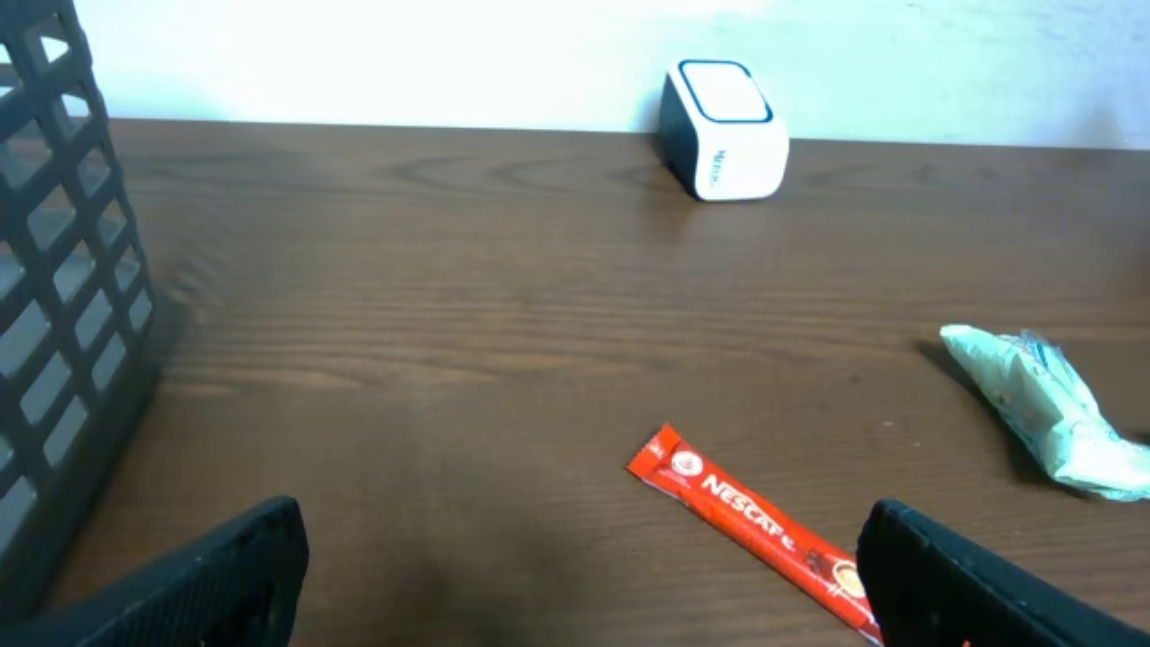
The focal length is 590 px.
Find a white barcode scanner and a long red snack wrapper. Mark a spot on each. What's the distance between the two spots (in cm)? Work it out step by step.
White barcode scanner: at (725, 137), depth ≈ 48.3 cm
Long red snack wrapper: at (672, 468), depth ≈ 28.1 cm
Difference across the image ≈ 23.7 cm
Depth difference = 48.3 − 28.1 = 20.2 cm
Straight-line distance = √(difference across the image² + depth difference²) = √(23.7² + 20.2²) = 31.1 cm
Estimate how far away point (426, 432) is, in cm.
29.3
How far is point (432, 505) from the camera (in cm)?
26.2
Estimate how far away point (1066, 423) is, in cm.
28.6
